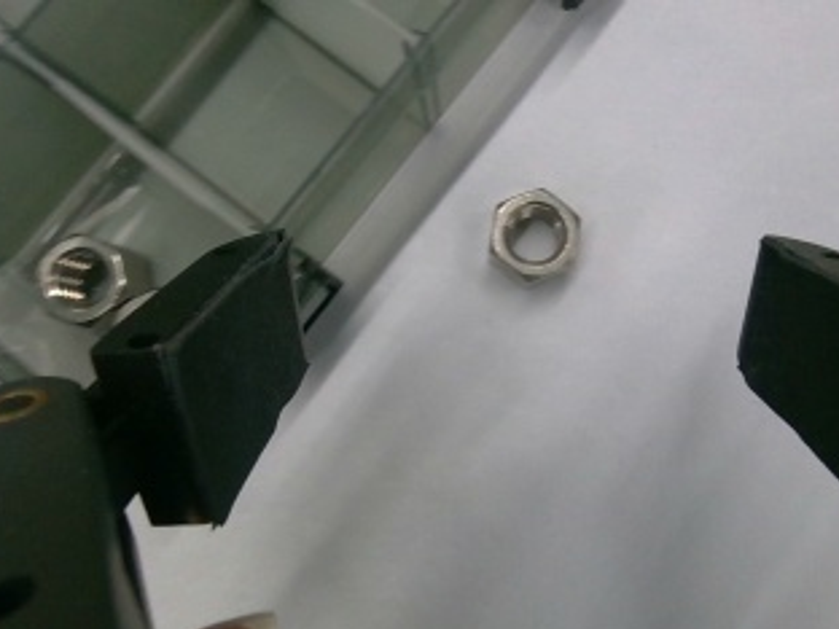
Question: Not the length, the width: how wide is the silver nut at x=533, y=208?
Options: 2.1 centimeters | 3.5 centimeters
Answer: 2.1 centimeters

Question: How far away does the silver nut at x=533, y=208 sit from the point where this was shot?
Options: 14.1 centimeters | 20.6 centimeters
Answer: 14.1 centimeters

